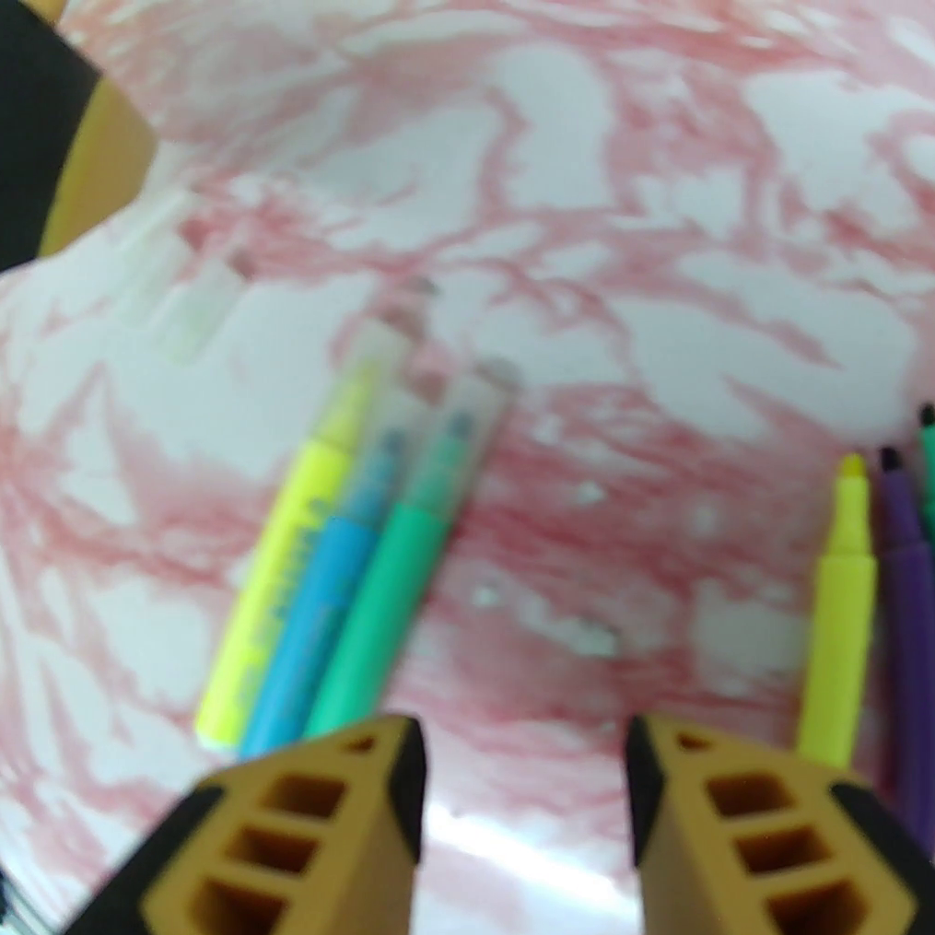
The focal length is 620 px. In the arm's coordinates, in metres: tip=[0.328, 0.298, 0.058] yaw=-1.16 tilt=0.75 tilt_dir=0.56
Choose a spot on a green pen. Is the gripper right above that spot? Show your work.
Green pen: at (381, 613)
Where the gripper would land: (566, 699)
Error right in the image ≈ -0.044 m
Error up in the image ≈ 0.021 m
Image right, in the arm's axes = (cos(yaw), sin(yaw)) = (cos(-1.16), sin(-1.16)) = (0.399, -0.917)
Image up, in the arm's axes = (-sin(yaw), cos(yaw)) = (0.917, 0.399)
Move = error right × image right + error up × image up = -0.044 × (0.399, -0.917) + 0.021 × (0.917, 0.399) = (0.002, 0.049) m
Target = tip + move = (0.328, 0.298) + (0.002, 0.049) = (0.330, 0.347) m
Length of the move = √(0.002² + 0.049²) = 0.049 m
Lined up (within 0.02 m)? 0.049 ≥ 0.02, so no
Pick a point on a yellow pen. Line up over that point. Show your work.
Yellow pen: at (844, 597)
Where the gripper would land: (566, 699)
Error right in the image ≈ 0.067 m
Error up in the image ≈ 0.022 m
Image right, in the arm's axes = (cos(yaw), sin(yaw)) = (cos(-1.16), sin(-1.16)) = (0.399, -0.917)
Image up, in the arm's axes = (-sin(yaw), cos(yaw)) = (0.917, 0.399)
Move = error right × image right + error up × image up = 0.067 × (0.399, -0.917) + 0.022 × (0.917, 0.399) = (0.047, -0.053) m
Target = tip + move = (0.328, 0.298) + (0.047, -0.053) = (0.375, 0.245) m
Length of the move = √(0.047² + (-0.053)²) = 0.071 m
Lined up to begin with (within 0.02 m)? 0.071 ≥ 0.02, so no
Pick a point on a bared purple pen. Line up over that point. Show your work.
Bared purple pen: at (909, 561)
Where the gripper would land: (566, 699)
Error right in the image ≈ 0.086 m
Error up in the image ≈ 0.028 m
Image right, in the arm's axes = (cos(yaw), sin(yaw)) = (cos(-1.16), sin(-1.16)) = (0.399, -0.917)
Image up, in the arm's axes = (-sin(yaw), cos(yaw)) = (0.917, 0.399)
Move = error right × image right + error up × image up = 0.086 × (0.399, -0.917) + 0.028 × (0.917, 0.399) = (0.060, -0.068) m
Target = tip + move = (0.328, 0.298) + (0.060, -0.068) = (0.388, 0.230) m
Length of the move = √(0.060² + (-0.068)²) = 0.091 m
Lined up to begin with (within 0.02 m)? 0.091 ≥ 0.02, so no
